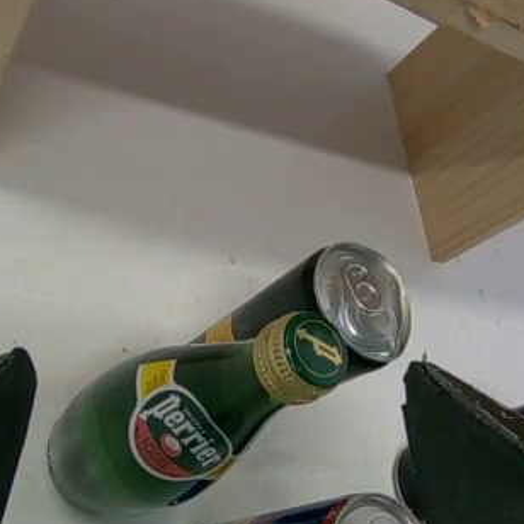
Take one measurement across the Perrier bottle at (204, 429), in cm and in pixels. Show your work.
True size ≈ 5.2 cm
Edges: (172, 348), (223, 474)
Size in pixels = √((223 - 172)² + (474 - 348)²) = 136 px
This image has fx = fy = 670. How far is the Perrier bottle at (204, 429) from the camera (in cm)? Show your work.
Distance = focal length × true size / size in pixels = 670 × 5.2 / 136 = 25.6 cm
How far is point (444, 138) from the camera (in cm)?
56.7
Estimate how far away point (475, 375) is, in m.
0.537
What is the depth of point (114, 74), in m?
0.455
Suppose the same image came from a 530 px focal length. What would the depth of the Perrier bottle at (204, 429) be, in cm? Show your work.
Distance = focal length × true size / size in pixels = 530 × 5.2 / 136 = 20.3 cm
